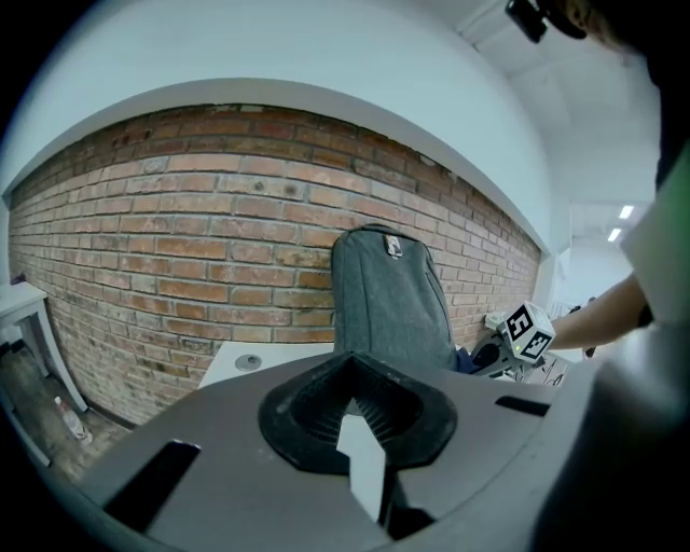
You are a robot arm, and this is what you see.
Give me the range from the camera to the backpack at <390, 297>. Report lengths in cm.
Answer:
Estimated at 30.7 centimeters.
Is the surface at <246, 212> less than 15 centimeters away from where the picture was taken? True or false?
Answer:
false
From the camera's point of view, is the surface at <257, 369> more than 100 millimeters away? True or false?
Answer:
true
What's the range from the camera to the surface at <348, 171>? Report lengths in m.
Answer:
It's roughly 0.432 meters from the lens.
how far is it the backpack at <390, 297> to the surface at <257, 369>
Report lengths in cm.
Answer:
About 35.2 centimeters, straight-line.
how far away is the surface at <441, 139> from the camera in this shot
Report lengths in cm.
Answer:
That's 35.7 centimeters.
